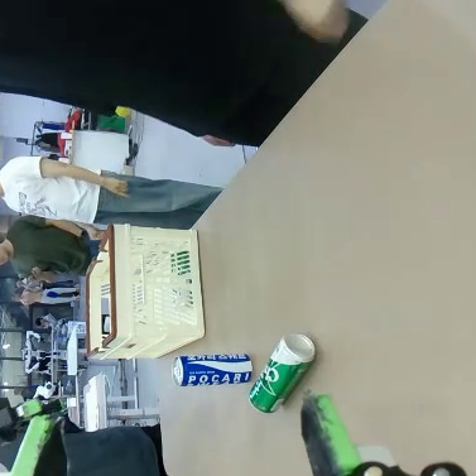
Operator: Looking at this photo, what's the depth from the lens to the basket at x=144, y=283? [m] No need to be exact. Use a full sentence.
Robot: The z-distance from the camera to the basket at x=144, y=283 is 0.96 m.
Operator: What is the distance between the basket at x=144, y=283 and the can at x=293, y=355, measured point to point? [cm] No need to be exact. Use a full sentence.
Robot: distance from the basket at x=144, y=283 to the can at x=293, y=355 is roughly 45 cm
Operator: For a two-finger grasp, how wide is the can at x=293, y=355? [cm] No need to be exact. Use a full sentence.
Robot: Side to side, the width of the can at x=293, y=355 is about 5 cm.
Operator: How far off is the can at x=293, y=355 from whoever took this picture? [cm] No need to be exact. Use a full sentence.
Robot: The camera sees the can at x=293, y=355 at a depth of 58 cm.
